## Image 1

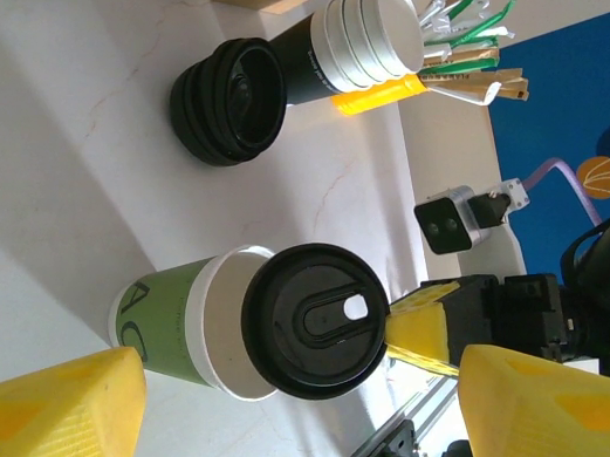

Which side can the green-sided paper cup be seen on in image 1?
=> Left
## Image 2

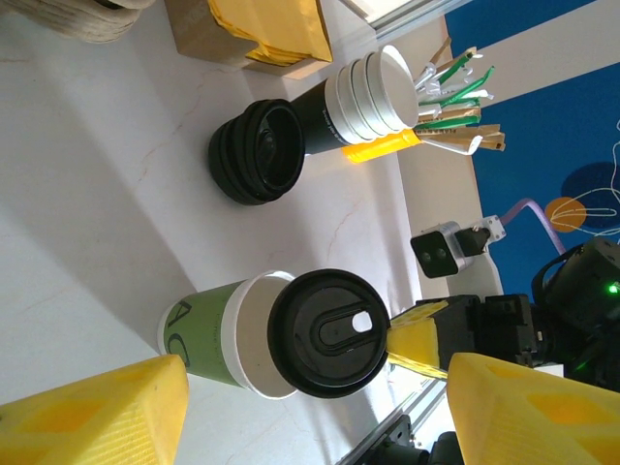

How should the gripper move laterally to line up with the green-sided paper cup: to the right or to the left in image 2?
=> Left
